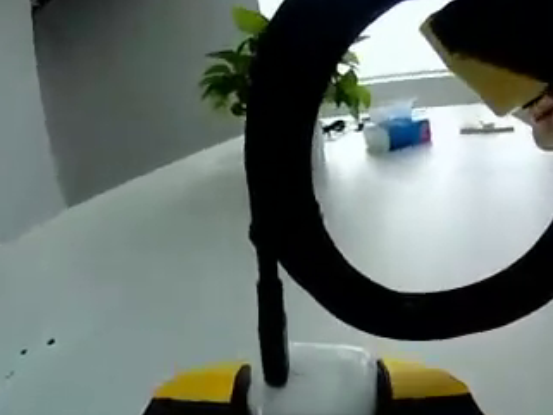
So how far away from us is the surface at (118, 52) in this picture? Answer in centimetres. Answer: Approximately 250.2 cm.
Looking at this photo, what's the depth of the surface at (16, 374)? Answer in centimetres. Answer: The depth is 22.2 cm.
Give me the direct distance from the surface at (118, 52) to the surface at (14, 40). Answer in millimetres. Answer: About 875 mm.
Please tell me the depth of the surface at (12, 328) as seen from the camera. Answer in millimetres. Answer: That's 294 mm.
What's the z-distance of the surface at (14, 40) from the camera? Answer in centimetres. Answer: I'd estimate 192.1 cm.
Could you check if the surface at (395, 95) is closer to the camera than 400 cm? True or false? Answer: true
